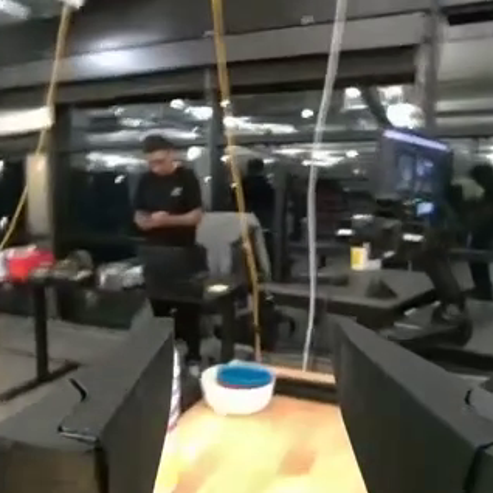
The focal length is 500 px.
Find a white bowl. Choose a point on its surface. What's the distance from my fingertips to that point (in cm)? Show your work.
Where the fingertips would meet: at (252, 340), depth ≈ 11.0 cm
White bowl: at (230, 400), depth ≈ 102.0 cm
Forward = object depth - fingertip depth = 102.0 - 11.0 = 91.0 cm
Right of the fingertips ≈ 3.9 cm
Down from the fingertips ≈ 28.1 cm
Straight-line distance = √(forward² + right² + down²) = √(91.0² + 3.9² + 28.1²) = 95.3 cm
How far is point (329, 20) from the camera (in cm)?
317.8
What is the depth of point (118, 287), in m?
2.62
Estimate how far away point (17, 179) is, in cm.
467.6
